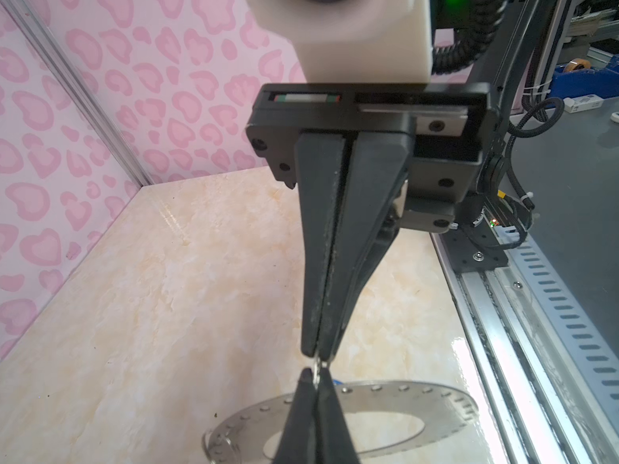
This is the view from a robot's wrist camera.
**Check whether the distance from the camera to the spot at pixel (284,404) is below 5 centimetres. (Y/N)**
N

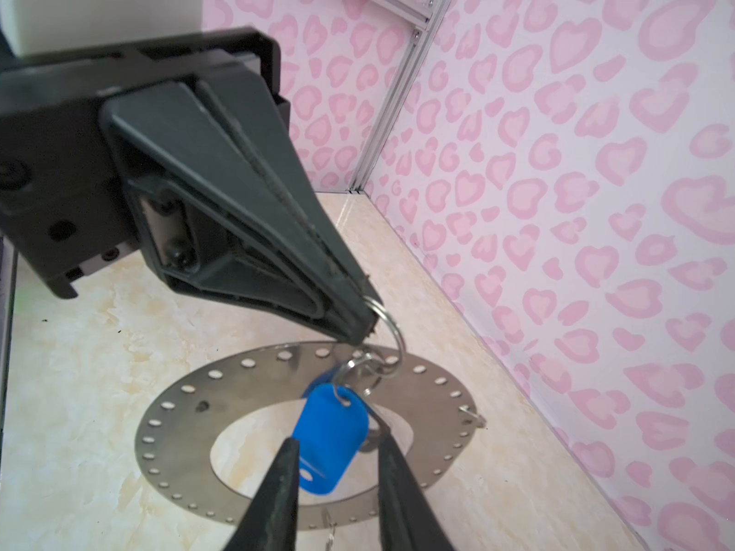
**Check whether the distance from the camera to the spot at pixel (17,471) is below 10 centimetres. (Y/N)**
N

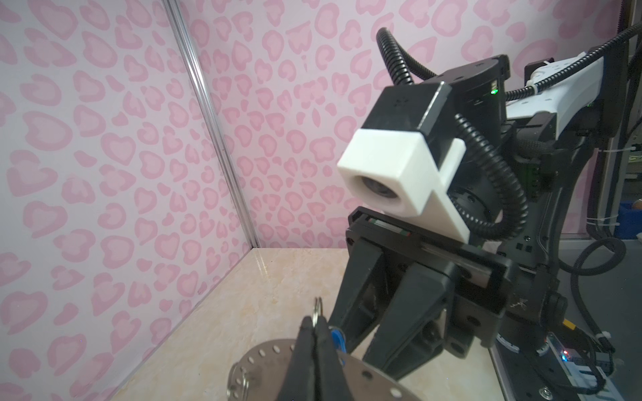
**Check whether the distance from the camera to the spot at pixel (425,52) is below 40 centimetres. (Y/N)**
N

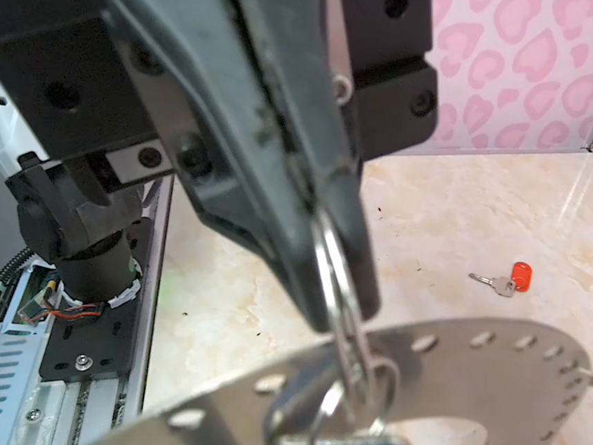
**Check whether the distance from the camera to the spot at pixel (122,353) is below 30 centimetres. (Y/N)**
N

